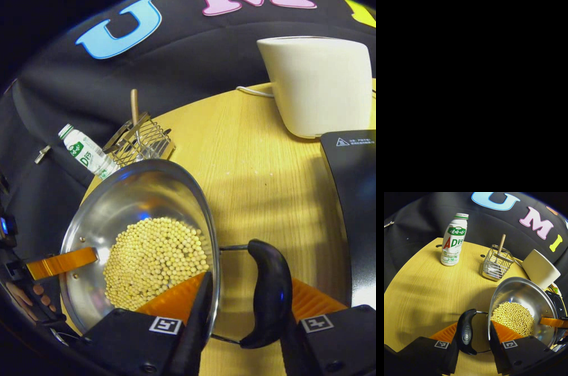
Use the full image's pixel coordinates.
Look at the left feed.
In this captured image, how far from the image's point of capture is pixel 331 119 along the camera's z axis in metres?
0.150

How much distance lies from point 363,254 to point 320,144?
126 mm

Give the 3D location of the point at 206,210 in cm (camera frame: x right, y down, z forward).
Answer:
(1.3, 1.8, 12.7)

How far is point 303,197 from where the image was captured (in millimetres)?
162

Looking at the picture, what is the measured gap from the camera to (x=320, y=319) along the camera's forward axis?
43 mm

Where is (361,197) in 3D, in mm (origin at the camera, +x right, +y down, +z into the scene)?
(125, 6, 88)

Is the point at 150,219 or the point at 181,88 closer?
the point at 150,219

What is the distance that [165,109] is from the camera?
60.4 cm

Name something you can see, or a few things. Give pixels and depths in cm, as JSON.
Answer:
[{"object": "counter", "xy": [260, 175], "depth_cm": 21.0}, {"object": "steel pot", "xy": [142, 197], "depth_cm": 25.4}]

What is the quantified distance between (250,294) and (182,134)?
35.5 cm

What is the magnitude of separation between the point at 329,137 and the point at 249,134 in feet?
0.475

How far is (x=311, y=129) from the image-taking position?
6.91 inches

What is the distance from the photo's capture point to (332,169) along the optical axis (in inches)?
4.56

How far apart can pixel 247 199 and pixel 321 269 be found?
120 mm

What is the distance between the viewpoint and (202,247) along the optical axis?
18.8 centimetres

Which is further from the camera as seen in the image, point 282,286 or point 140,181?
point 140,181

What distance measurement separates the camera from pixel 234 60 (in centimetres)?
41.9

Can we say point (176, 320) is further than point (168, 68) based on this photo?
No
